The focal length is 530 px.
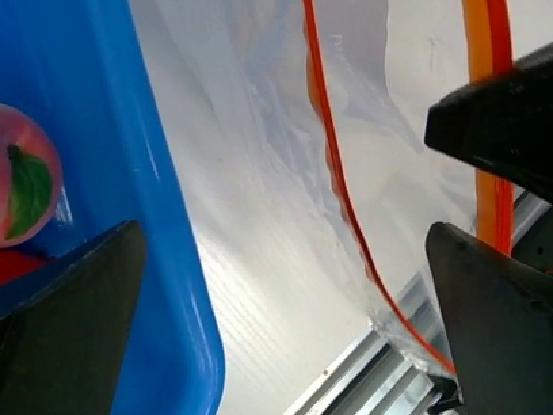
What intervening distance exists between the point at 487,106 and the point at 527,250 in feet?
1.239

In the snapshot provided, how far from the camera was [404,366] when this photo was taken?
0.423 meters

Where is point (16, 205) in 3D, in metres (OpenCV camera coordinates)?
(-0.120, -0.001, 0.247)

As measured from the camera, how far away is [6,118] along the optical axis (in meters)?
0.255

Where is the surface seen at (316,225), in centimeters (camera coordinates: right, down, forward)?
(2.9, 1.3, 38.5)

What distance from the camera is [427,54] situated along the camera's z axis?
16.32 inches

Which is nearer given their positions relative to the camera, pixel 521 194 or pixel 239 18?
pixel 239 18

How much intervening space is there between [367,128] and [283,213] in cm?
9.3

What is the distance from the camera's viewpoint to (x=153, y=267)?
0.225 metres

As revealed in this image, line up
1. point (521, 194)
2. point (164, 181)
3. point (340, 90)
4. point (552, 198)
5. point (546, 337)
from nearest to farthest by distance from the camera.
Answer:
point (546, 337) → point (552, 198) → point (164, 181) → point (340, 90) → point (521, 194)

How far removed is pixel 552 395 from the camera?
83 mm

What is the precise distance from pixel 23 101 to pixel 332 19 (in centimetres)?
21.6

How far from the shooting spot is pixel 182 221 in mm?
223

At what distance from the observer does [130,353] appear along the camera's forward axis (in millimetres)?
273

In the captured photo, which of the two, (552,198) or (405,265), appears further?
(405,265)

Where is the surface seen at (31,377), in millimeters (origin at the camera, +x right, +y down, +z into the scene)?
(-40, 28, 89)

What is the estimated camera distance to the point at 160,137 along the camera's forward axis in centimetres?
21.7

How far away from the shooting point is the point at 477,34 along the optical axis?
0.124 meters

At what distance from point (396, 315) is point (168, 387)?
227mm

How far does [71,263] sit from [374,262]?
0.317 meters

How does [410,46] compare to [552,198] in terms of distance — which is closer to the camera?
[552,198]

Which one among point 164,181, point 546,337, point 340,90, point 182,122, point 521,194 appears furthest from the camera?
point 521,194

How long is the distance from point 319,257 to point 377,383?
113 millimetres
